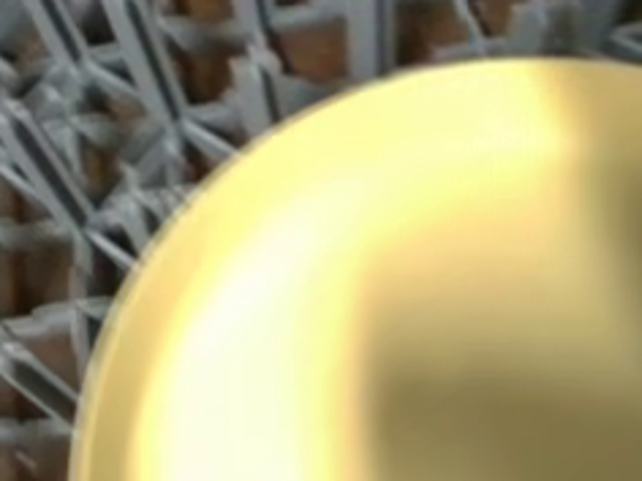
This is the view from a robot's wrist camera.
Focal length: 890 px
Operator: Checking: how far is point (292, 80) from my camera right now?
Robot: approx. 32.3 cm
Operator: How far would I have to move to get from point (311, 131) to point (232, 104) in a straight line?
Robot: approx. 11.4 cm
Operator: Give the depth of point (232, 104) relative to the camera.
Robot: approx. 32.5 cm
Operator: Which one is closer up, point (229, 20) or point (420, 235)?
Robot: point (420, 235)
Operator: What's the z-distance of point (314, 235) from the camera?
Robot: approx. 22.8 cm
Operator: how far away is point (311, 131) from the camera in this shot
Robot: approx. 21.8 cm
